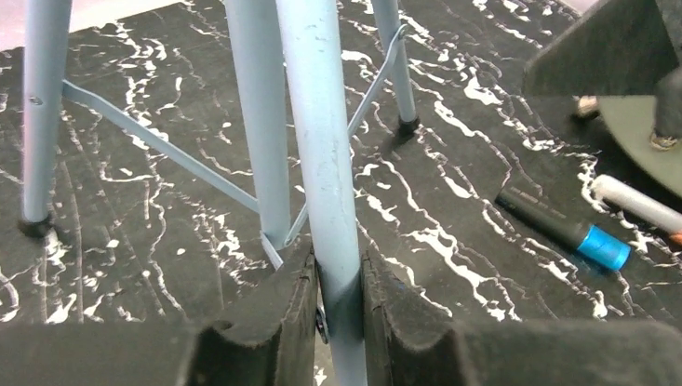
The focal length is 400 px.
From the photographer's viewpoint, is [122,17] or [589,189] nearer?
[589,189]

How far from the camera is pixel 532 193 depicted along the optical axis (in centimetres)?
34.8

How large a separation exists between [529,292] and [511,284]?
0.015 meters

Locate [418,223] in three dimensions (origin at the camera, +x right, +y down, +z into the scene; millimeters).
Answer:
(62, 25, 320)

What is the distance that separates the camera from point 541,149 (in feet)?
1.244

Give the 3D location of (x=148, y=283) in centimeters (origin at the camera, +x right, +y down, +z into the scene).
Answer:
(-13.2, 6.2, 27.5)

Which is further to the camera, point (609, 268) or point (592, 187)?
point (592, 187)

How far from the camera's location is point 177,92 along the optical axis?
0.379m

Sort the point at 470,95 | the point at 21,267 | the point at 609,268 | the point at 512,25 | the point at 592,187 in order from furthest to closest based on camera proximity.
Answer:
the point at 512,25 > the point at 470,95 > the point at 592,187 > the point at 609,268 > the point at 21,267

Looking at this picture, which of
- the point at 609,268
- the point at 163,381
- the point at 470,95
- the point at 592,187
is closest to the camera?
the point at 163,381

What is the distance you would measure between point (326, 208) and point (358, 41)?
1.245 ft

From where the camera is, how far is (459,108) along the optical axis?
1.314 feet

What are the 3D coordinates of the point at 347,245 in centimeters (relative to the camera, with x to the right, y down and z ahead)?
(0.2, 1.5, 11.4)

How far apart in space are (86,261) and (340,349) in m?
0.232

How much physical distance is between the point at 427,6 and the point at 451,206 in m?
0.292

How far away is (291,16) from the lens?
0.089 meters

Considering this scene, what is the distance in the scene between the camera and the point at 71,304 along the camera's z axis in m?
0.262

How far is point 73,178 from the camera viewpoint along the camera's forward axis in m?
0.317

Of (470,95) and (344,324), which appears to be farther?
(470,95)

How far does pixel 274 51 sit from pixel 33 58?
10.7 cm

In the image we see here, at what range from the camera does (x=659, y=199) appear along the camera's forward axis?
0.354 m

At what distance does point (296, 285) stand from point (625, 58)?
155mm

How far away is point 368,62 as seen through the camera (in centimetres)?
42.7
